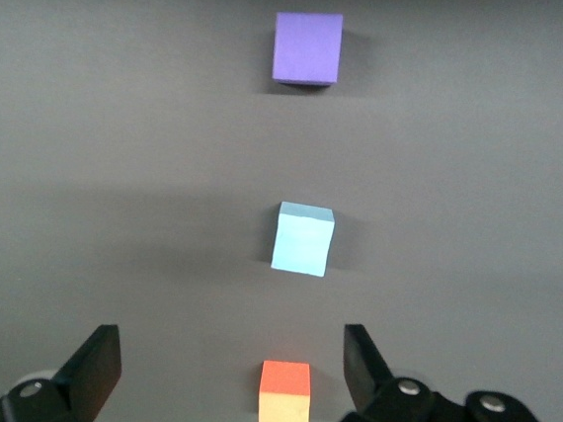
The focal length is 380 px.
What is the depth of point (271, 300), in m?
0.488
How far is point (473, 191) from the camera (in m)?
0.425
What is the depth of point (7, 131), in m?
0.479
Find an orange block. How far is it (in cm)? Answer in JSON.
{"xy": [284, 381], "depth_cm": 47.0}
